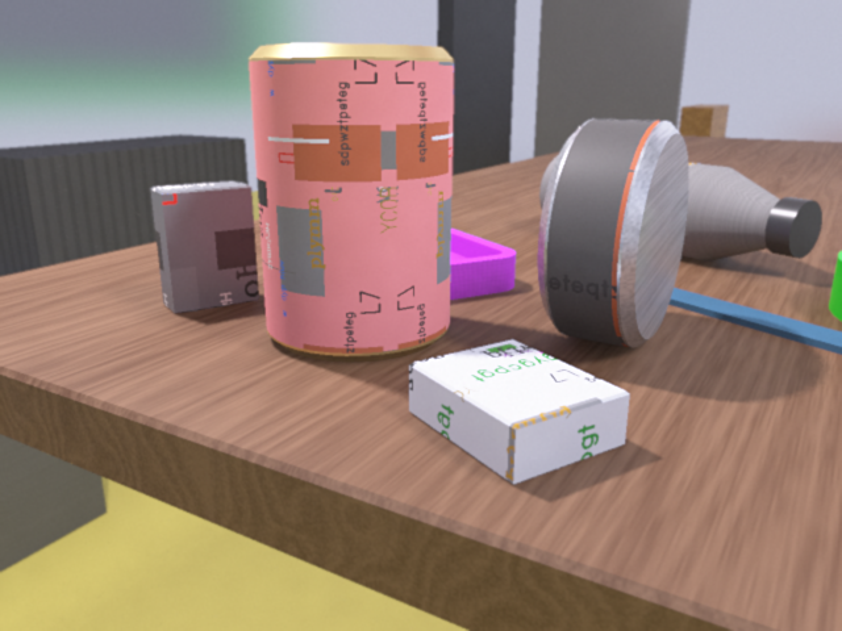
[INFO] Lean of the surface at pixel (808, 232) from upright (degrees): 0
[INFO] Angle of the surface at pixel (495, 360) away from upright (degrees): 90
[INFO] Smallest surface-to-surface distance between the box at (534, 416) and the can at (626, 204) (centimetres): 3
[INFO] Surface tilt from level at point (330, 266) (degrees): 90
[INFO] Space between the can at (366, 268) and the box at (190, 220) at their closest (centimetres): 3
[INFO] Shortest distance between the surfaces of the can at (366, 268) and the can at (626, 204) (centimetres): 4
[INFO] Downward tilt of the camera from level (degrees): 18
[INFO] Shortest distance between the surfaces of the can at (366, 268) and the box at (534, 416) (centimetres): 4
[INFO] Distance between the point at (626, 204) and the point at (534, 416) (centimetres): 9
